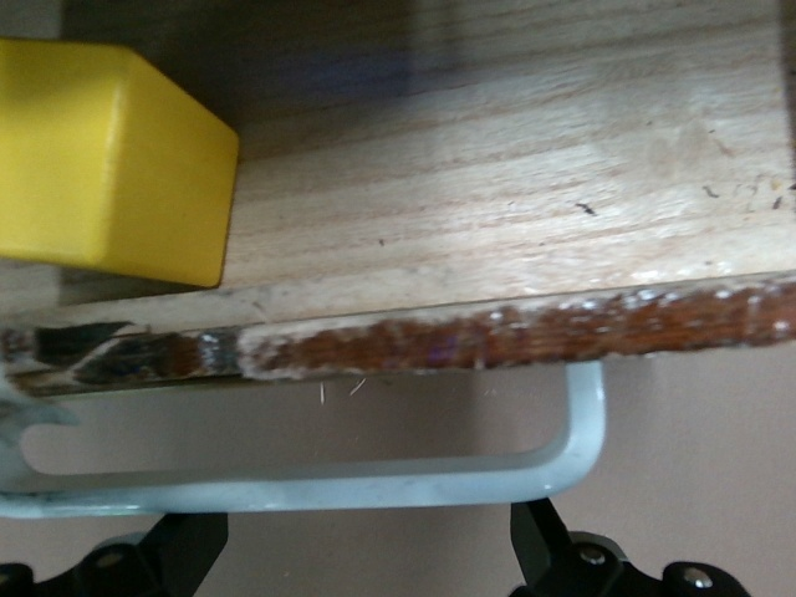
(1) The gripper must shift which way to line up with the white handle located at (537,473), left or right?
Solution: Easy: right.
